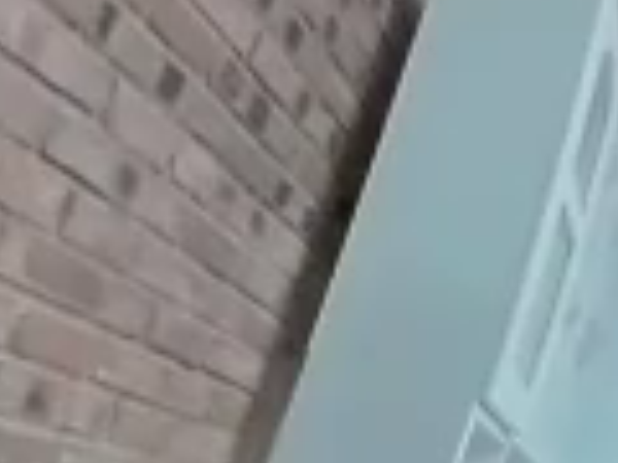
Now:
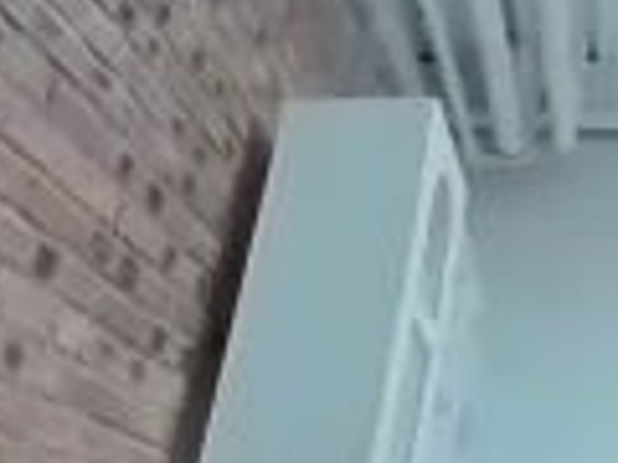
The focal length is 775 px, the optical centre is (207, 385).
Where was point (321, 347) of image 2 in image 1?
[460, 219]
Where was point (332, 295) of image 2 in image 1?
[476, 165]
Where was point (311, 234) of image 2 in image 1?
[459, 97]
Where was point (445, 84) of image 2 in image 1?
out of view
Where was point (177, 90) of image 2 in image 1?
out of view
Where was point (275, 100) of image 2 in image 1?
out of view
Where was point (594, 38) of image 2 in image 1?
out of view
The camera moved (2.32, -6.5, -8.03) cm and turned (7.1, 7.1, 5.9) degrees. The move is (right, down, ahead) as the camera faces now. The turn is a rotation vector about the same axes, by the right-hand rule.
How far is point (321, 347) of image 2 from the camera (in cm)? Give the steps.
Same point in image 1: (460, 219)
Lens distortion: too large to triangulate
Depth: about 113.1 cm
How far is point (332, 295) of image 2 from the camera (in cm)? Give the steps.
Same point in image 1: (476, 165)
Lens distortion: too large to triangulate
Depth: about 114.9 cm
